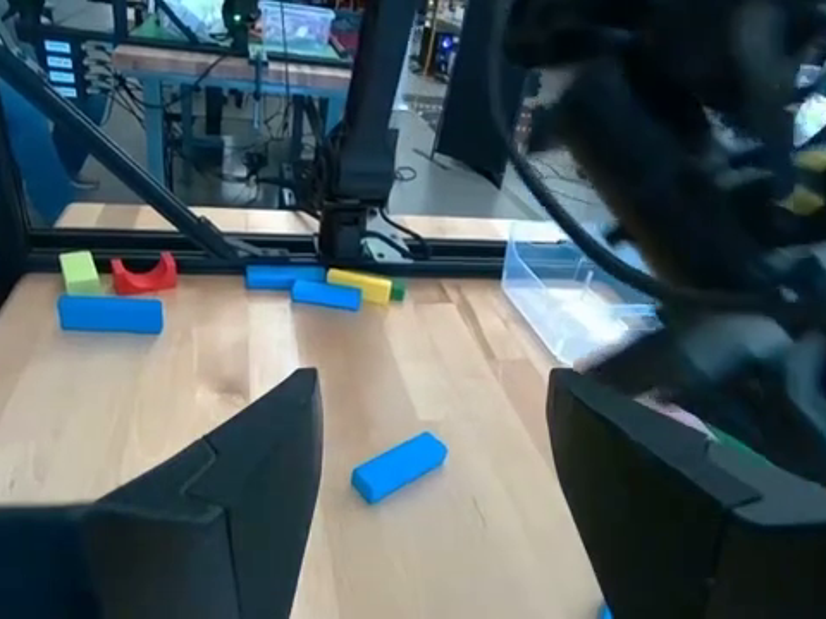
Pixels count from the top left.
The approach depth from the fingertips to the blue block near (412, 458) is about 26.4 cm.
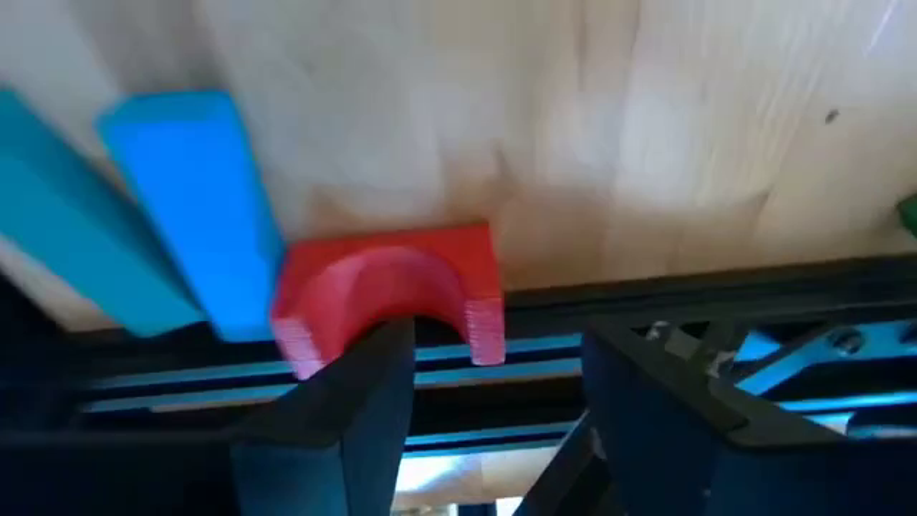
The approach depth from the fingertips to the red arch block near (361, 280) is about 2.6 cm.
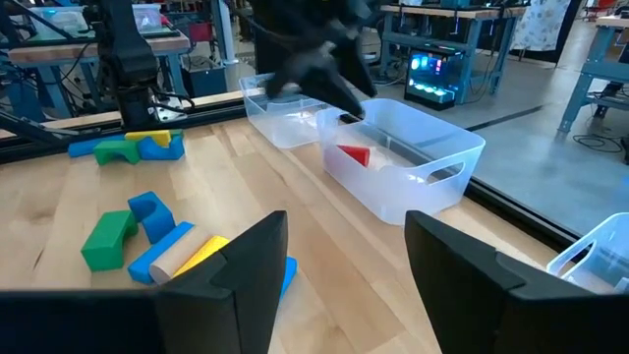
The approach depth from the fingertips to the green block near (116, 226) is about 19.8 cm.
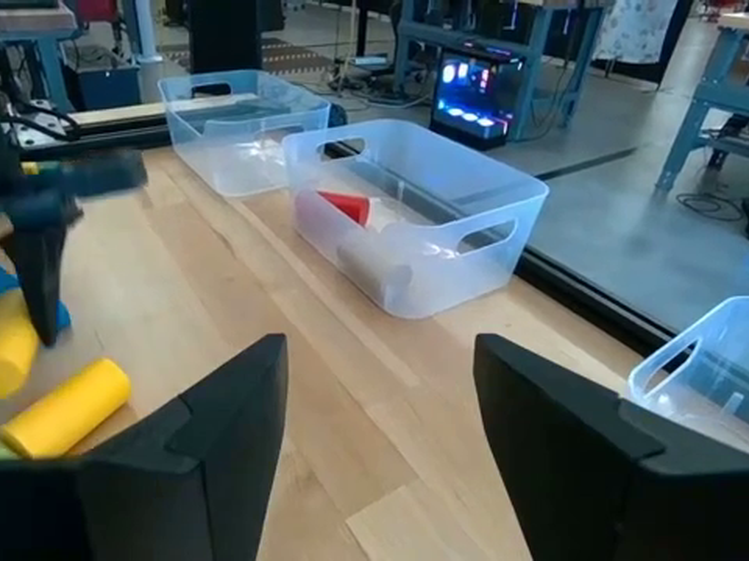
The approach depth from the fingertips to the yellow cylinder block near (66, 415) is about 12.5 cm.
